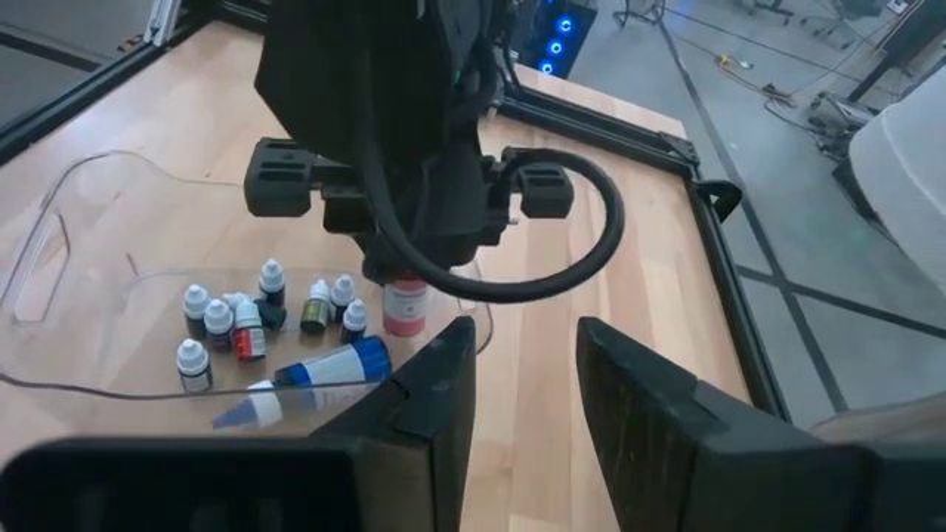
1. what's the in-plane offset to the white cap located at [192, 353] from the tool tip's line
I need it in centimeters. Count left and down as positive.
[19.0, 10.5]
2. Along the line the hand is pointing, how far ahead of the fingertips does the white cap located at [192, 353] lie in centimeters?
17.0
